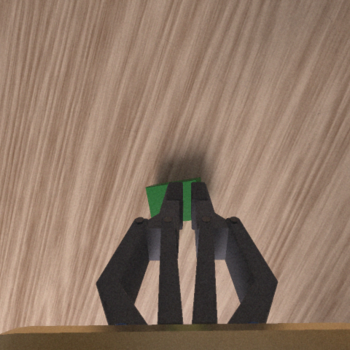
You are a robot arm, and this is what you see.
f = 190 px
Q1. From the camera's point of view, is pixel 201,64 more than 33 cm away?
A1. no

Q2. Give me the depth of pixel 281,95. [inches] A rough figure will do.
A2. 8

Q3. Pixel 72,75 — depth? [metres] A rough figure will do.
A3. 0.30

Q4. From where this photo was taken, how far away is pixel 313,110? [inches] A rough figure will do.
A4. 8

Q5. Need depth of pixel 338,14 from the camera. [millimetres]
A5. 184

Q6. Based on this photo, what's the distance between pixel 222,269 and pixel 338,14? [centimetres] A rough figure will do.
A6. 31

